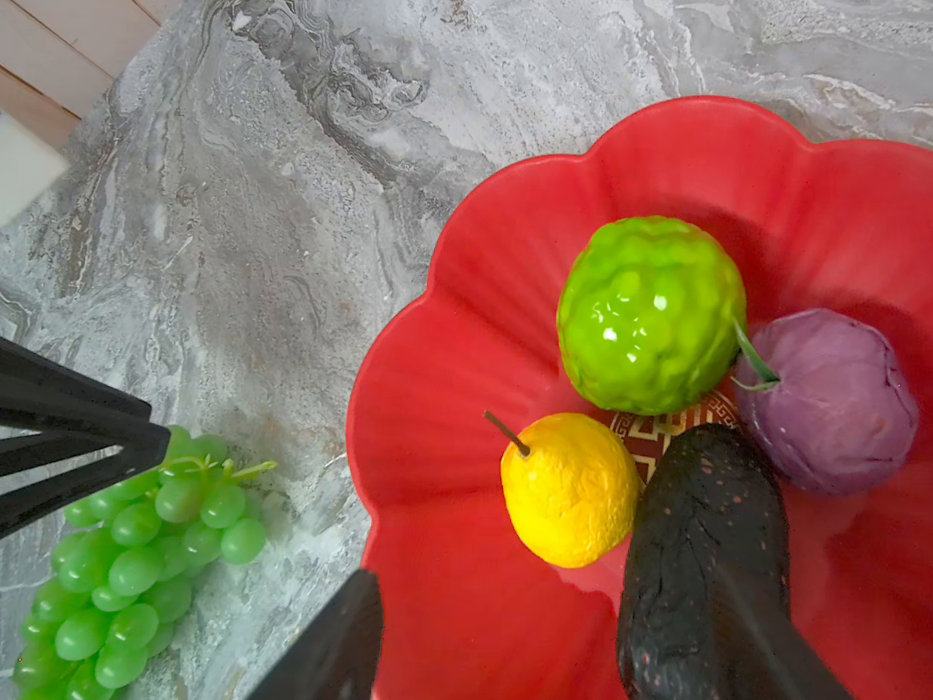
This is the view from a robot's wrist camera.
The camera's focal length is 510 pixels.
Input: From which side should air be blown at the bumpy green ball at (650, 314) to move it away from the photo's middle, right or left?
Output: left
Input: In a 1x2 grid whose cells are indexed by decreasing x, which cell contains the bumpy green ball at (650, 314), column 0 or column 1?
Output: column 0
